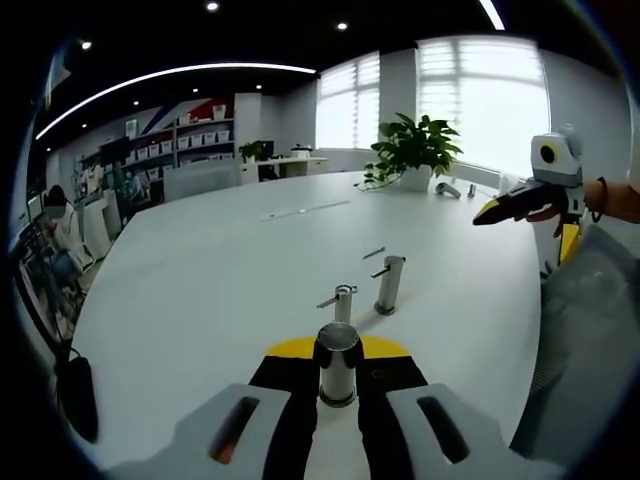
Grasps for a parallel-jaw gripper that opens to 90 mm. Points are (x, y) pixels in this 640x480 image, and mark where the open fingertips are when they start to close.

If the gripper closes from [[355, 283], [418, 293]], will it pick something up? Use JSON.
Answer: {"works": true}

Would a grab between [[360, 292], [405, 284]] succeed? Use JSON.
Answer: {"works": true}

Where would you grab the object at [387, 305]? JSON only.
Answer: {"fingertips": [[373, 269], [405, 302]]}

